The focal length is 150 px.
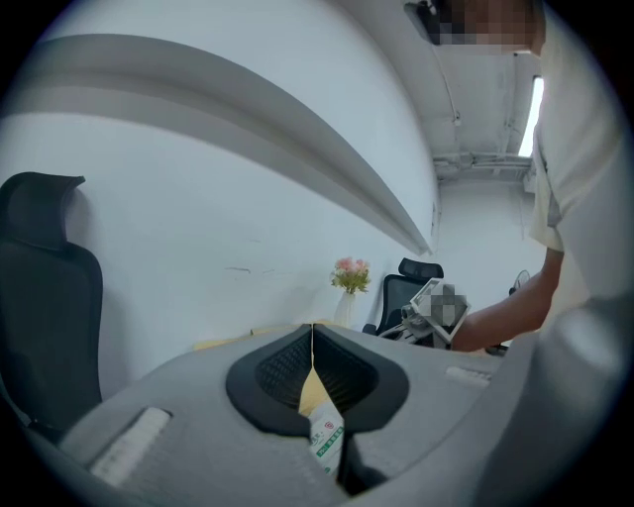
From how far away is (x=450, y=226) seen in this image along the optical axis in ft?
8.269

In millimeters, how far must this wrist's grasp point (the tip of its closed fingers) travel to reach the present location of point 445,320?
187

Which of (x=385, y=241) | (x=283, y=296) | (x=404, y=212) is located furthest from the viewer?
(x=385, y=241)

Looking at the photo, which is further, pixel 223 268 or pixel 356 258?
pixel 356 258

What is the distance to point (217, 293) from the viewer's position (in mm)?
403

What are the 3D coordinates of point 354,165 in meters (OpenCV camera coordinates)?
(0.171, -0.379, 0.603)

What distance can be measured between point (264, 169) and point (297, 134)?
18.8 centimetres

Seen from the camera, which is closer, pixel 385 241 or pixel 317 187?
pixel 317 187

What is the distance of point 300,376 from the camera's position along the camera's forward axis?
0.080 m

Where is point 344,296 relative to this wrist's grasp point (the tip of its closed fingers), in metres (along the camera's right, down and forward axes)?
(0.108, 0.135, 0.476)

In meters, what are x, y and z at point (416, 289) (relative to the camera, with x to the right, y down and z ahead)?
(0.827, 0.323, 1.067)

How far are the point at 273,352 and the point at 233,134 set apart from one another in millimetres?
556

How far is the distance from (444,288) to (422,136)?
7.916 feet

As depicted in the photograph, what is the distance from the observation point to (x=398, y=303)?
1.089 metres

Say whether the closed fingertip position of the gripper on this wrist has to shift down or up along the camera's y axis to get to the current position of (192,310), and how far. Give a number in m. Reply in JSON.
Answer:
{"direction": "down", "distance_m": 0.127}

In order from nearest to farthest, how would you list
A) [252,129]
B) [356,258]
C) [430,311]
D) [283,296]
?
[430,311], [252,129], [283,296], [356,258]

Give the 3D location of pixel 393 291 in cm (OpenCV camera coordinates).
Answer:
(64.8, 34.4, 113.3)

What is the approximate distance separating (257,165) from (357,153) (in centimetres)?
37.7

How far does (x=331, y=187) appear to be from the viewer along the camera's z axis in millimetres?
665

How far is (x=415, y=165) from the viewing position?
113.6 centimetres

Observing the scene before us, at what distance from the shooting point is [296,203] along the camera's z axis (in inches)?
21.78

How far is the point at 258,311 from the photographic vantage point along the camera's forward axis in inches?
19.74

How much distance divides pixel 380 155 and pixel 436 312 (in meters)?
0.745

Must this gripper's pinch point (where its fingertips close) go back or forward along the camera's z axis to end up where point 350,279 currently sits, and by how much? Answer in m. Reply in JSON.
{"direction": "forward", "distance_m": 0.425}

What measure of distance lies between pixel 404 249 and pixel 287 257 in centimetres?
154.2

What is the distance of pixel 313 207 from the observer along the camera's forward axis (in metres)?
0.612

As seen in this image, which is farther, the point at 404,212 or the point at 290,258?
the point at 404,212
